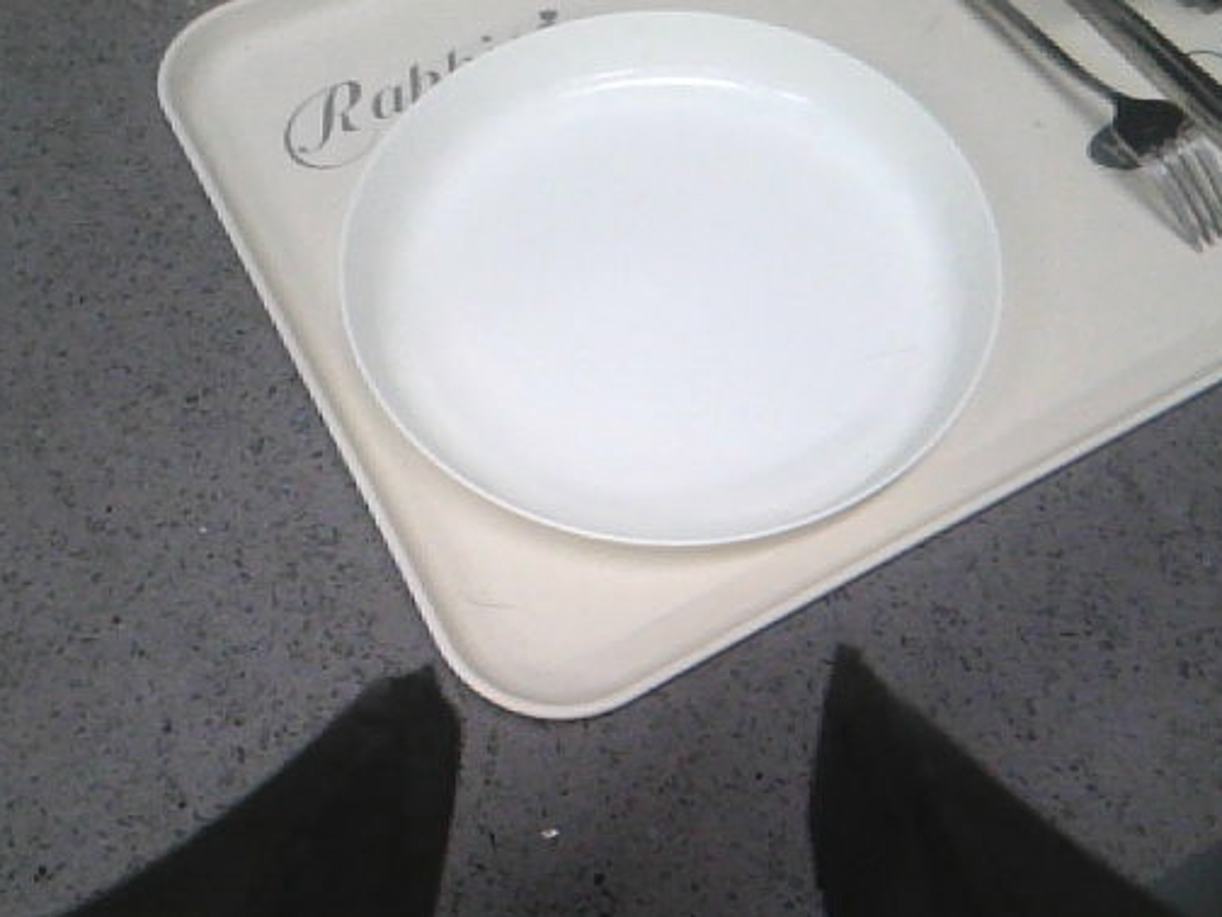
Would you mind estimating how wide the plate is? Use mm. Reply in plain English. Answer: My estimate is 184 mm.
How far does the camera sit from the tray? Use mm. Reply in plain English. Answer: The camera is 388 mm from the tray.
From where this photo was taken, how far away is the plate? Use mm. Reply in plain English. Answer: About 355 mm from the camera.
